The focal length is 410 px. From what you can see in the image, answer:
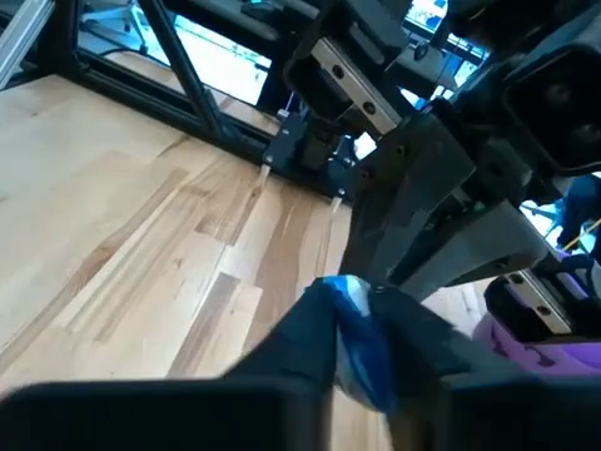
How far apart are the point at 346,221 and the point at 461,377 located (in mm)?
493

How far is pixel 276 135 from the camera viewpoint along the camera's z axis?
23.71 inches

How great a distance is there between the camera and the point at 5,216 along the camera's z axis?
0.345 m

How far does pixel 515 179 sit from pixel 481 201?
0.050ft

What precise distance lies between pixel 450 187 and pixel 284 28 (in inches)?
37.06

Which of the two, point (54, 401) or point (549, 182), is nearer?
point (54, 401)

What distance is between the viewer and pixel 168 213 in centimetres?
42.6

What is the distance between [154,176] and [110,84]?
18.7 centimetres

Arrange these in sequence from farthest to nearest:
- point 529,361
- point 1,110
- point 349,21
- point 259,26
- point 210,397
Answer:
point 259,26
point 1,110
point 529,361
point 349,21
point 210,397

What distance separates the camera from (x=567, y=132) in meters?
0.137

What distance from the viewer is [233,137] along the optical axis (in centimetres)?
57.0

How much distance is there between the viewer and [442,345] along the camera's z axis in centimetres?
6.8

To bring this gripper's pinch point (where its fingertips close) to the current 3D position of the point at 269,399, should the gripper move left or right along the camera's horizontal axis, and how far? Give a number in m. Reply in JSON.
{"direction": "left", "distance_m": 0.018}

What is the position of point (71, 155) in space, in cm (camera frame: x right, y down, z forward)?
(-24.0, -7.3, 43.7)

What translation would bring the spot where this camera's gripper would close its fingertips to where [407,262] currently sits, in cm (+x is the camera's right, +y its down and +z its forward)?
(2.4, -0.5, 4.1)

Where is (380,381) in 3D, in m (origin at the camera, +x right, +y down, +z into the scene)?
(0.016, 0.032, 0.082)

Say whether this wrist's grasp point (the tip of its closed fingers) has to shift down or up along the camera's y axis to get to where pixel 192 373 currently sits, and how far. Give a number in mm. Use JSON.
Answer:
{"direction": "down", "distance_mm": 90}

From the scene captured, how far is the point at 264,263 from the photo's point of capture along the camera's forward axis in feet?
1.384

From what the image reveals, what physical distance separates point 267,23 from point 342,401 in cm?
90.4

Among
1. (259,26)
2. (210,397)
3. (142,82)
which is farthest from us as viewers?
(259,26)

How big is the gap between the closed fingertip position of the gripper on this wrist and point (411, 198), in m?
0.054

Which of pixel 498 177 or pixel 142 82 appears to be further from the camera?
pixel 142 82

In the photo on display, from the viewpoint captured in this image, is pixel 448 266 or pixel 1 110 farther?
pixel 1 110

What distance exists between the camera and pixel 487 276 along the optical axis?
16.7 centimetres

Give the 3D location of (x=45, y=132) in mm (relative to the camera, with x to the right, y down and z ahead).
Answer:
(-276, -101, 451)

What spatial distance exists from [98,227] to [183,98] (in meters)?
0.297

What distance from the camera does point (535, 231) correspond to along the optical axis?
15.1 cm
